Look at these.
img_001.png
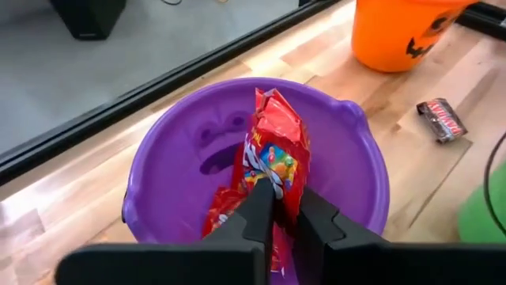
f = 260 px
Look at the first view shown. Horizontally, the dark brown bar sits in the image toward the right.
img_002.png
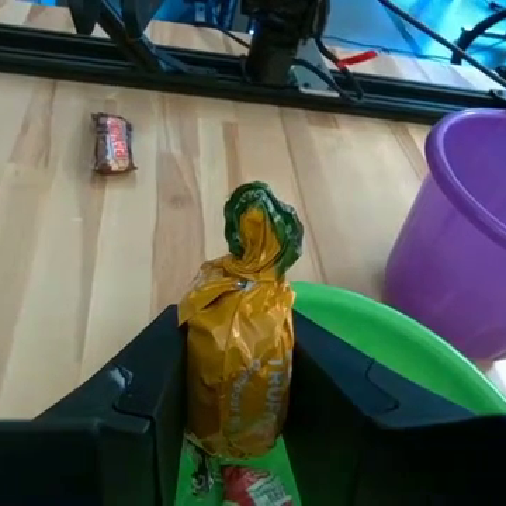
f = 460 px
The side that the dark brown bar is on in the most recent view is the left.
